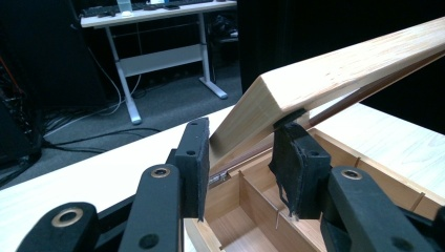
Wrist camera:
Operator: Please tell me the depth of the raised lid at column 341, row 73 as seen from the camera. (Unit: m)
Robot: ~0.076 m
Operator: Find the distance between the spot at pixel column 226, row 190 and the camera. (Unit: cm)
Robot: ~28.4 cm
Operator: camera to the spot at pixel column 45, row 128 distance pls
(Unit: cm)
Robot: ~179.2 cm
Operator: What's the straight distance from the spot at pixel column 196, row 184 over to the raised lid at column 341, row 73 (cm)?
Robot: ~6.1 cm
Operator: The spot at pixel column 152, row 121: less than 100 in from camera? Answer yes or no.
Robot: yes
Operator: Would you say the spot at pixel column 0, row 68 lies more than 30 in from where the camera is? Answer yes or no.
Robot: yes
